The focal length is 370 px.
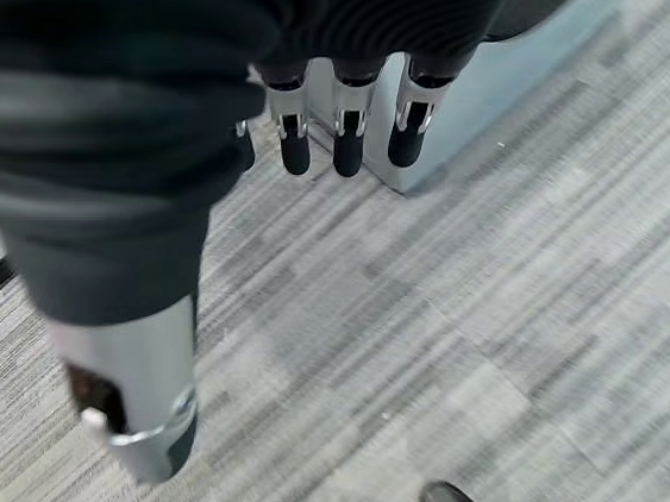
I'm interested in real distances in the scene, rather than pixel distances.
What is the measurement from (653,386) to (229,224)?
789 millimetres

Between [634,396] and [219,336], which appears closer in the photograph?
[634,396]

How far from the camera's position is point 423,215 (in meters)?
0.74

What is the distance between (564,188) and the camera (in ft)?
2.31

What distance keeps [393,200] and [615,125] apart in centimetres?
41.6

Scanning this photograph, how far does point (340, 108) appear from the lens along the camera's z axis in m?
0.17

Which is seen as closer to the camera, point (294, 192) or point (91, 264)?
point (91, 264)

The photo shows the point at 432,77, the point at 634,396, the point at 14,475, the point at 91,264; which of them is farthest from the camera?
the point at 14,475

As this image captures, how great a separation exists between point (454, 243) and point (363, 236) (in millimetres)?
169

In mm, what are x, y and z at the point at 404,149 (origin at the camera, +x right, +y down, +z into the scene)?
(32, -48, 182)

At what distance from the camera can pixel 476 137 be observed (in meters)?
0.77

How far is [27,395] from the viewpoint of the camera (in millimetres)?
771

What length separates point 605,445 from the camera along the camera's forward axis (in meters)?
0.57

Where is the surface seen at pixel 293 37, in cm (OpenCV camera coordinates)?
(-0.9, -4.3, 7.7)

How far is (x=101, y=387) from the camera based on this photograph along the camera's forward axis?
0.233 ft

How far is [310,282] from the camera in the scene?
29.35 inches

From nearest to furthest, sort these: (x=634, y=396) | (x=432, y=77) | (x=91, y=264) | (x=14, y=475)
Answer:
(x=91, y=264) < (x=432, y=77) < (x=634, y=396) < (x=14, y=475)

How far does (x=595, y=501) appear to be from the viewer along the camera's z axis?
547mm

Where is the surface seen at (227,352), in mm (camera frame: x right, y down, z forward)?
(-213, 201, 731)

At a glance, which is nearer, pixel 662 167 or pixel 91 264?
pixel 91 264

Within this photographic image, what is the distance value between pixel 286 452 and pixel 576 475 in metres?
0.45

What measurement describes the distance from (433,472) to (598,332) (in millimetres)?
337

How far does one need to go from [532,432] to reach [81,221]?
691mm
